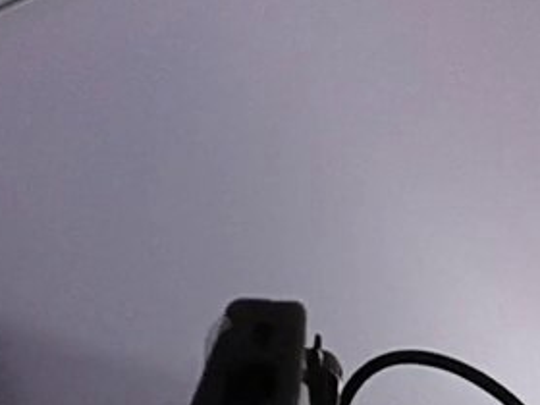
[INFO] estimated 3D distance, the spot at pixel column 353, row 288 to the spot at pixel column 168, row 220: 9in
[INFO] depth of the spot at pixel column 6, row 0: 29in
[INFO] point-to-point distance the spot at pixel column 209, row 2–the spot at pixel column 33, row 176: 12in
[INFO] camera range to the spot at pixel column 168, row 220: 30in
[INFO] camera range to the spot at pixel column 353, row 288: 30in
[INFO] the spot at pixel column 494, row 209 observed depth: 31in
